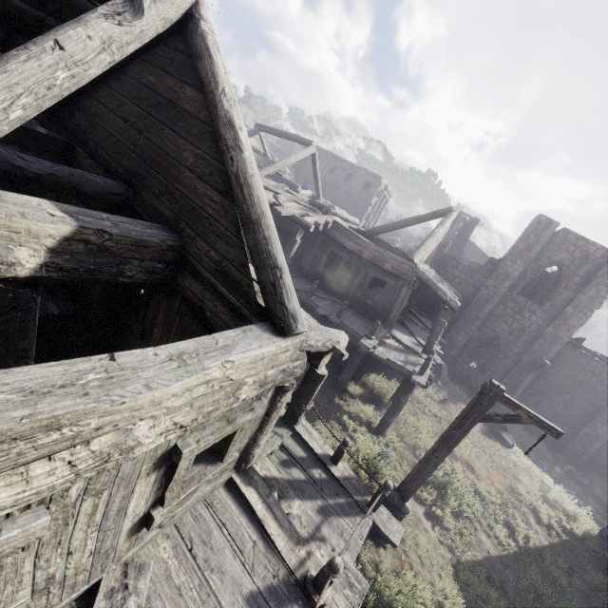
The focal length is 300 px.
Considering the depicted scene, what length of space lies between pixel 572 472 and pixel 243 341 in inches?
983

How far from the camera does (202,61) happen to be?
4289 mm

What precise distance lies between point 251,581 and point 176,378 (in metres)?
3.66

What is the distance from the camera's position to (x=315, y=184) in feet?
71.1

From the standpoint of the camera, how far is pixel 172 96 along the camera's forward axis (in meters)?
4.91

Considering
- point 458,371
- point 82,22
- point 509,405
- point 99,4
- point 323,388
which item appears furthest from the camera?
point 458,371

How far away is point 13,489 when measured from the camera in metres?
1.75

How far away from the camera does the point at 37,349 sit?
25.0 feet

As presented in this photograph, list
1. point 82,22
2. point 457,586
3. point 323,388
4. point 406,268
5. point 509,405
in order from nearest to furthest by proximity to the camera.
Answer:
point 82,22, point 509,405, point 457,586, point 323,388, point 406,268

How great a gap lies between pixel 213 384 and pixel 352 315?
10.9m

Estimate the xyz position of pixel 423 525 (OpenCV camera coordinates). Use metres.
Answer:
(3.57, 6.64, 9.10)

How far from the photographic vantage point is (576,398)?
20.0 metres

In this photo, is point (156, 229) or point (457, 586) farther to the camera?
point (457, 586)

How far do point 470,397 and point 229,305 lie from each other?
2158cm

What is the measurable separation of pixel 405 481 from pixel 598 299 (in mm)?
20033

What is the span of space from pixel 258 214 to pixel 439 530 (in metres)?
10.9

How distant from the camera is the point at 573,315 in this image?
1939cm

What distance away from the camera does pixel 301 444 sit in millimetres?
6957

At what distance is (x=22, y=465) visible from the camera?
5.85 ft

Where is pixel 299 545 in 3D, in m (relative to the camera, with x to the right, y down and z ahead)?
(-0.07, 3.88, 4.88)

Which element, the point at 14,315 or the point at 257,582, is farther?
the point at 257,582

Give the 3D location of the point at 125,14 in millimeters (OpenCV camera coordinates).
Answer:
(-2145, -3483, 3660)

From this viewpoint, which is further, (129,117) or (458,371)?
(458,371)
